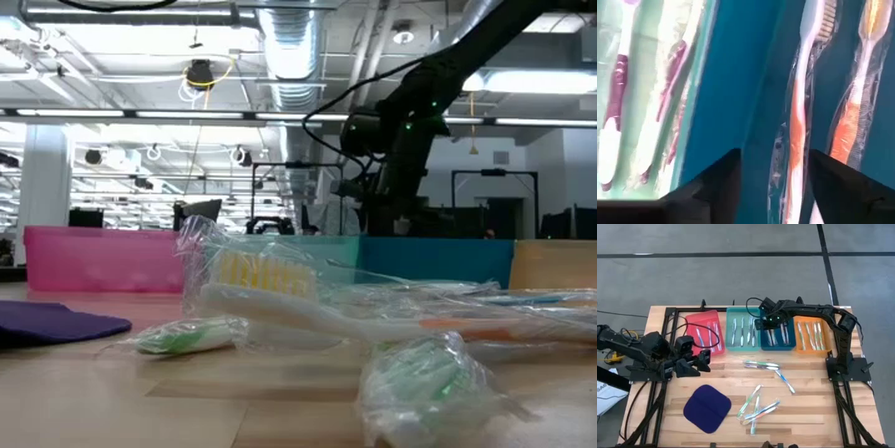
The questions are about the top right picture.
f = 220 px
What is the separation between the fingertips and the orange-handled wrapped toothbrush seen at column 798, row 126? Round it. Don't use digits.
Answer: one inch
